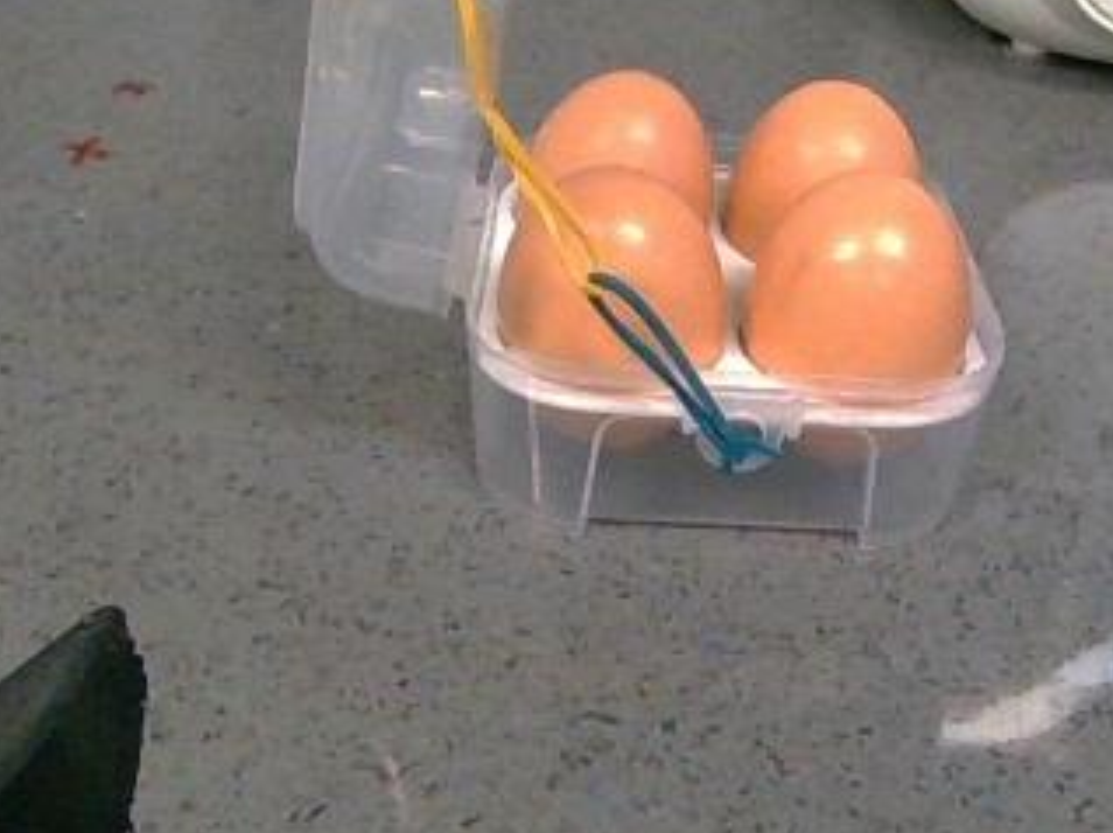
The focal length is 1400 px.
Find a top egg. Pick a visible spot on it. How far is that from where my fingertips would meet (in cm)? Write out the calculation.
Where the fingertips would meet: pixel (707, 662), depth ≈ 10.2 cm
Top egg: pixel (631, 120), depth ≈ 28.5 cm
Forward = object depth - fingertip depth = 28.5 - 10.2 = 18.3 cm
Right of the fingertips ≈ 0.1 cm
Down from the fingertips ≈ -7.2 cm
Straight-line distance = sqrt(forward^2 + right^2 + down^2) = sqrt(18.3^2 + 0.1^2 + (-7.2)^2) = 19.7 cm
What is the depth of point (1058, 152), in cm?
42.9
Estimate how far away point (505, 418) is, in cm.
25.7
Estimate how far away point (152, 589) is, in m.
0.247
